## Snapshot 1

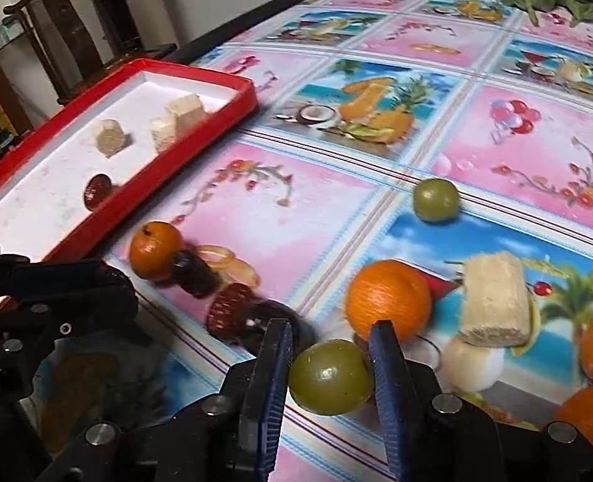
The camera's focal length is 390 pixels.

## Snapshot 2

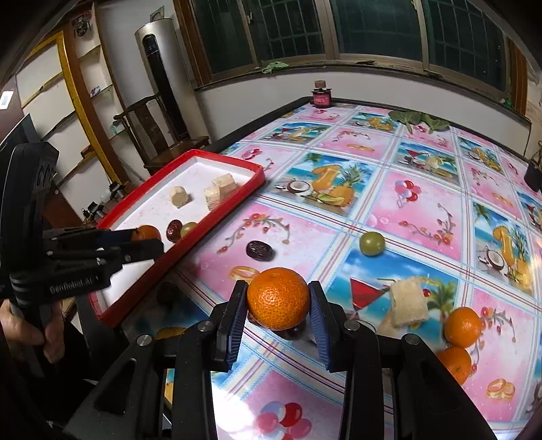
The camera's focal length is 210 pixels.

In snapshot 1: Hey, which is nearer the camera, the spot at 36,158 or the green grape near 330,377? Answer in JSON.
{"value": "green grape near 330,377"}

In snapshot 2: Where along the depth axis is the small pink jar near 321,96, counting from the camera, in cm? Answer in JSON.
{"value_cm": 52.0}

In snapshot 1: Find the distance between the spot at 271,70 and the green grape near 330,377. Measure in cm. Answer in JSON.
{"value_cm": 33.7}

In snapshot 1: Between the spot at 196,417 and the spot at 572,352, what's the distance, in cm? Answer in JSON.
{"value_cm": 15.6}

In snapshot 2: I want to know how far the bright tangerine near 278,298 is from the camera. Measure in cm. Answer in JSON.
{"value_cm": 10.1}

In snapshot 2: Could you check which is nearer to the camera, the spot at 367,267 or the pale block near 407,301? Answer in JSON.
{"value": "pale block near 407,301"}

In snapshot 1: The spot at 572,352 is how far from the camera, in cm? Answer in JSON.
{"value_cm": 13.6}

